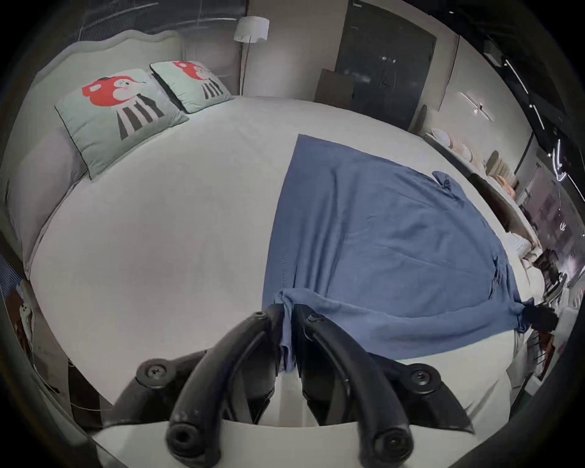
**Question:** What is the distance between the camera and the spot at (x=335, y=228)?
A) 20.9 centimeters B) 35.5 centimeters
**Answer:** A

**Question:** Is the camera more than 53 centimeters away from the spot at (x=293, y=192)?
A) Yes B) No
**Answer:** B

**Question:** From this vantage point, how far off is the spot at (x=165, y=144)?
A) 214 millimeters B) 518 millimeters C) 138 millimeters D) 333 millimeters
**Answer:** D

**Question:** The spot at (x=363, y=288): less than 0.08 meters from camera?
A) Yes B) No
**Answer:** B

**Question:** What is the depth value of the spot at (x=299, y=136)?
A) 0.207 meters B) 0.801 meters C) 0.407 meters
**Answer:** C

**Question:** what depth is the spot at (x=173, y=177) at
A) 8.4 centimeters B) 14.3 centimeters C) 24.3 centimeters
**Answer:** C

